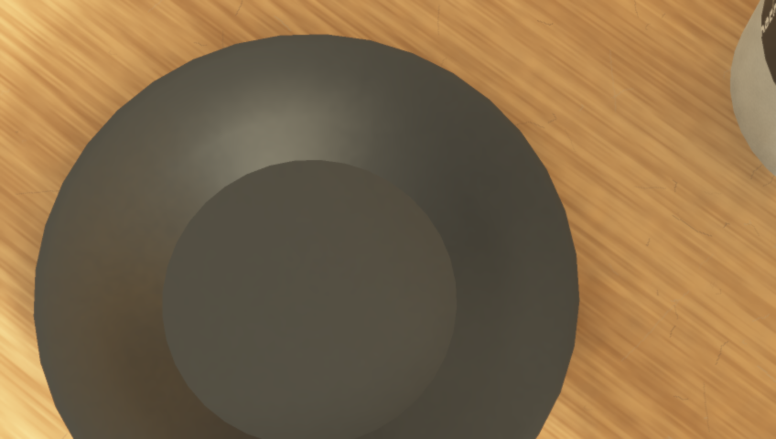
[request] What's the distance to the plate at (307,257) from the camera position? Answer in a sentence.
[reply] The camera is 43.9 cm from the plate at (307,257).
[request] What's the distance to point (23,25) from the camera position? Answer in a sentence.
[reply] The camera is 46.4 cm from point (23,25).
[request] What's the distance to point (463,116) from the camera position? Answer in a sentence.
[reply] The camera is 43.7 cm from point (463,116).
[request] What's the distance to point (282,324) from the camera position? Answer in a sentence.
[reply] The camera is 43.3 cm from point (282,324).
[request] What's the distance to point (285,44) from the camera position? Answer in a sentence.
[reply] The camera is 44.0 cm from point (285,44).
